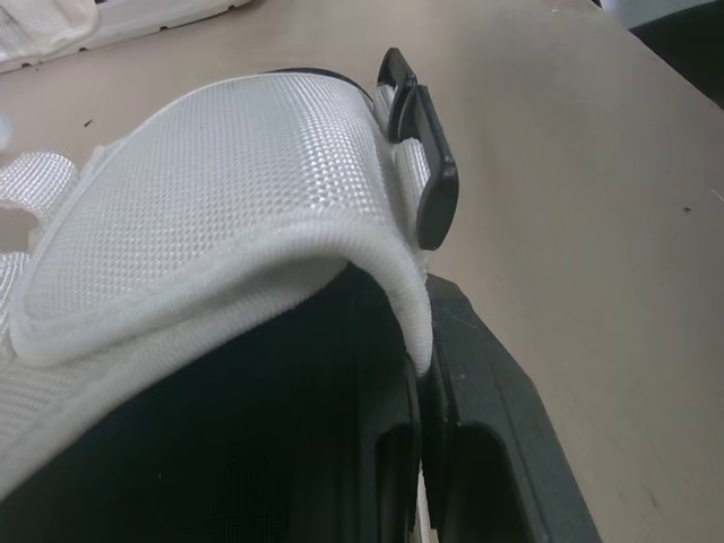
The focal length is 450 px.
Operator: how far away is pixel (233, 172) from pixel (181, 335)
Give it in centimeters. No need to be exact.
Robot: 3 cm
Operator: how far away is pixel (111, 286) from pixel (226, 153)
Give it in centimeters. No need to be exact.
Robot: 3 cm
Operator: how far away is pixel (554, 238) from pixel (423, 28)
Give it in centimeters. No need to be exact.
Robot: 19 cm
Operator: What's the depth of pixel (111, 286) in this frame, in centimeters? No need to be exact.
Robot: 6 cm
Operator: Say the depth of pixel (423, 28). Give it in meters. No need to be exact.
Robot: 0.27 m
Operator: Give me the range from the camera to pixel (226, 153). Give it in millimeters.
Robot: 75 mm
